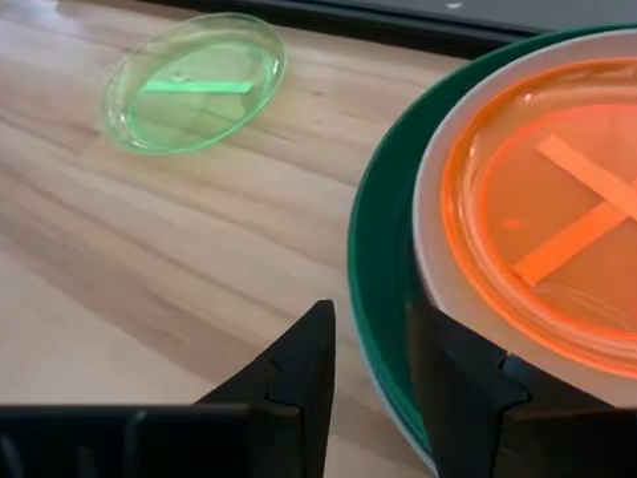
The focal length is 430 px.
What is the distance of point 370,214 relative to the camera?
209 mm

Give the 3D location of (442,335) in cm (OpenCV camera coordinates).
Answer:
(2.4, 1.9, 8.3)

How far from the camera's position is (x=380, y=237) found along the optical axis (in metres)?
0.204

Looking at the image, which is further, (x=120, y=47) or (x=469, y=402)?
(x=120, y=47)

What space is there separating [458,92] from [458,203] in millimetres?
78

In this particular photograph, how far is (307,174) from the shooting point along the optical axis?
29.0 centimetres

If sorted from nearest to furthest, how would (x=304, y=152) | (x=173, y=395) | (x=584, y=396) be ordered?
(x=584, y=396)
(x=173, y=395)
(x=304, y=152)

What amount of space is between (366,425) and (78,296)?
19.8 centimetres

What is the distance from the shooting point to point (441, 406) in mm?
81

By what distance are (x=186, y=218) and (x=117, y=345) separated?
90 mm

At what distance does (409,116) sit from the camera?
0.231 m

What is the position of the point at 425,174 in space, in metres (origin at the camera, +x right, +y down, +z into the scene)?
(0.049, -0.030, 0.196)

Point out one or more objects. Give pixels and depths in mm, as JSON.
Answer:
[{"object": "red-orange plate", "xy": [604, 226], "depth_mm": 171}]

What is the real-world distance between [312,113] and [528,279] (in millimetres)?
206

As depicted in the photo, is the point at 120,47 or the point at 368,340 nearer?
the point at 368,340

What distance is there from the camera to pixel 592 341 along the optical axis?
0.488 ft

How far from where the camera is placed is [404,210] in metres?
0.211

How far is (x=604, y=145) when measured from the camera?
0.629ft
